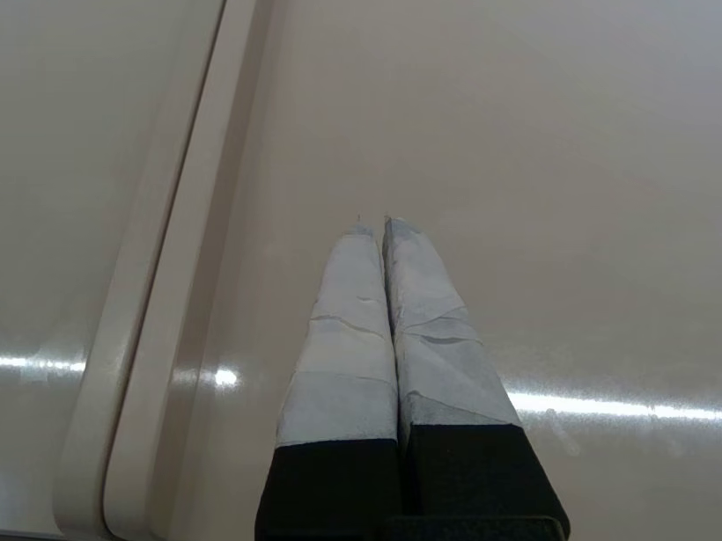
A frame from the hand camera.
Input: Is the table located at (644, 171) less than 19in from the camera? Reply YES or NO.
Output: YES
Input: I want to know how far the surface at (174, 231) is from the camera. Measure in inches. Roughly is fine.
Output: approx. 9in
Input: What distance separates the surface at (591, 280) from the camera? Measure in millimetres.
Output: approx. 242mm
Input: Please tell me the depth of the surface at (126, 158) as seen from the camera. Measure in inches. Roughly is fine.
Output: approx. 11in
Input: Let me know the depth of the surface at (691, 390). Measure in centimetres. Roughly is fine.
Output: approx. 22cm
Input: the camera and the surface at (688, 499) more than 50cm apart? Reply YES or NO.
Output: NO
